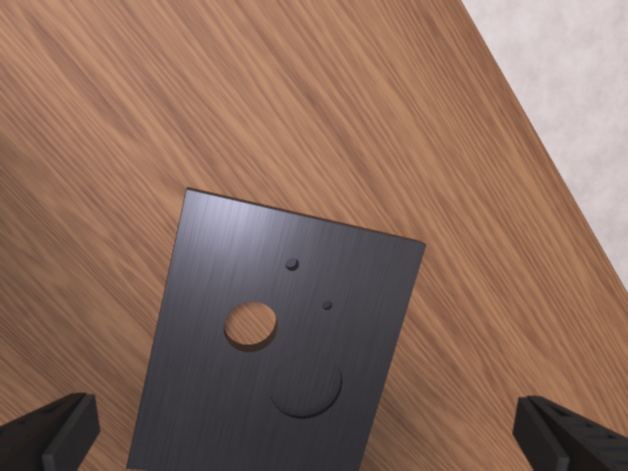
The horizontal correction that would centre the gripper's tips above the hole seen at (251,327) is 6.3 cm.
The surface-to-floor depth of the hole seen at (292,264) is 1.0 cm.
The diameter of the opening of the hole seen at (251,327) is 3.5 cm.
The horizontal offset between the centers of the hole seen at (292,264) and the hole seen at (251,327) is 4.9 cm.
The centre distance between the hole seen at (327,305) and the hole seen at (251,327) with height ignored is 5.2 cm.
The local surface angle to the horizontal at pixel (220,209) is 0 deg.
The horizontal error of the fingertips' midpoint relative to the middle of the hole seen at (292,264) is 3.7 cm.
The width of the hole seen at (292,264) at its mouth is 0.9 cm.
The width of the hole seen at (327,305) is 0.7 cm.
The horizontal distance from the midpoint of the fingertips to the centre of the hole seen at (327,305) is 7.3 cm.
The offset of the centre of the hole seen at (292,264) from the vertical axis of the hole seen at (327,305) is 3.7 cm.
